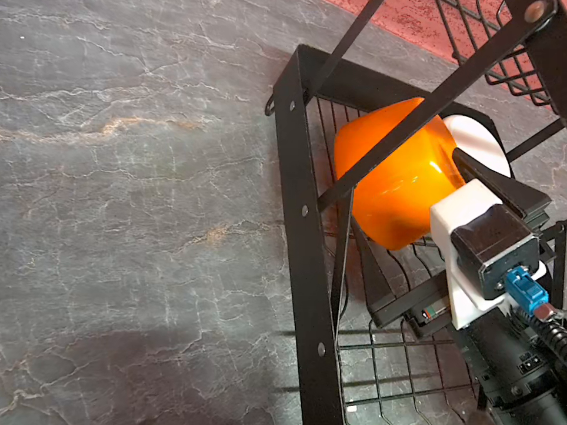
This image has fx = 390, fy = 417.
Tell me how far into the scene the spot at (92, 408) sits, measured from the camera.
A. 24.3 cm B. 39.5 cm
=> A. 24.3 cm
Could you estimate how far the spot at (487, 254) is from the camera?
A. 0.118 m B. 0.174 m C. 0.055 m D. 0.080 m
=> B. 0.174 m
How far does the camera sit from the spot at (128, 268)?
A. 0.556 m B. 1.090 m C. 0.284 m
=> C. 0.284 m
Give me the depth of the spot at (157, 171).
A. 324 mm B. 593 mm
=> A. 324 mm
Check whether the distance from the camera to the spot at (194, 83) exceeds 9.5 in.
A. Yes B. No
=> A. Yes
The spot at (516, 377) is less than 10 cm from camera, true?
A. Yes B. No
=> B. No
